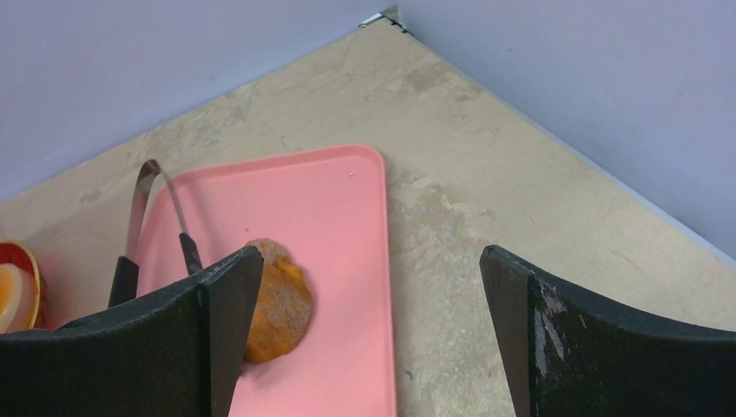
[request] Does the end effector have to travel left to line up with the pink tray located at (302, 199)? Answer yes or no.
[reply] yes
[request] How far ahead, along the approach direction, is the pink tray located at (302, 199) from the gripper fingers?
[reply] 13.8 centimeters
